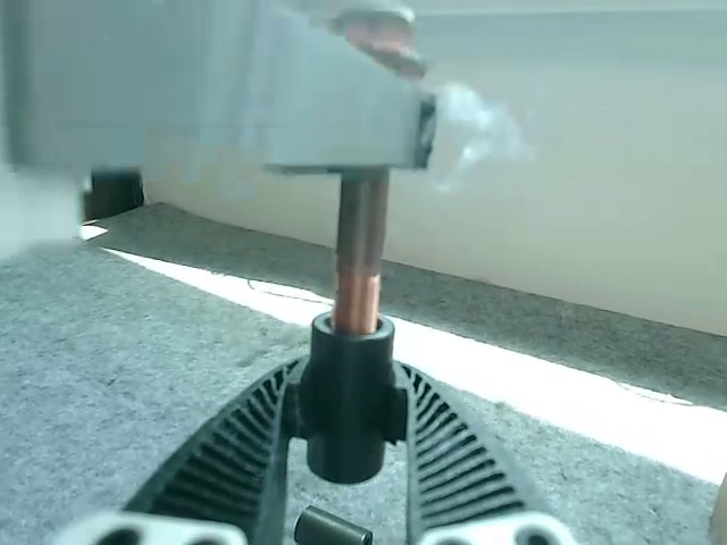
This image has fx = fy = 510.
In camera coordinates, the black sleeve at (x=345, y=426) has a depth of 12 centimeters.
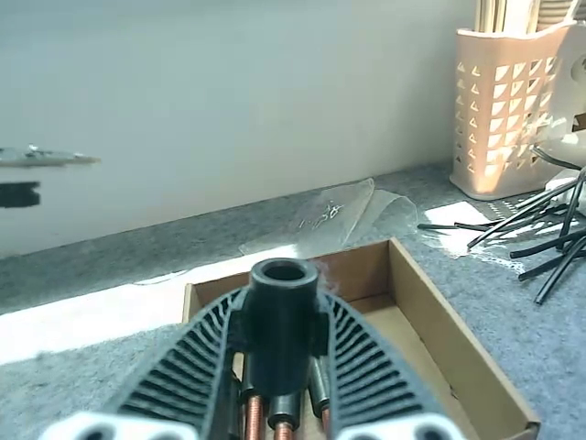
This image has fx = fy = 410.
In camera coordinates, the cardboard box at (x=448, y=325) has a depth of 23 centimeters.
